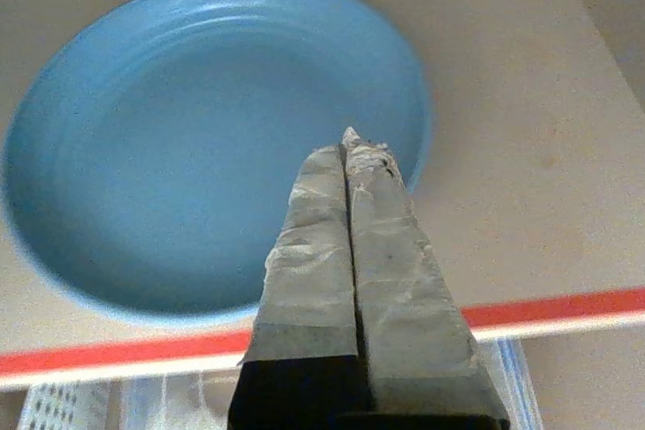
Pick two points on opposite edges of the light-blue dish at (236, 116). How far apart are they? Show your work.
True size ~ 20.2 cm
Opposite edges: (41, 271), (371, 10)
Apparent size = sqrt((371 - 41)**2 + (271 - 10)**2) = 421 px
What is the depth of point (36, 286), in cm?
23.0
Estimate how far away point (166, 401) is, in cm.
40.6
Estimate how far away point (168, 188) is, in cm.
25.3
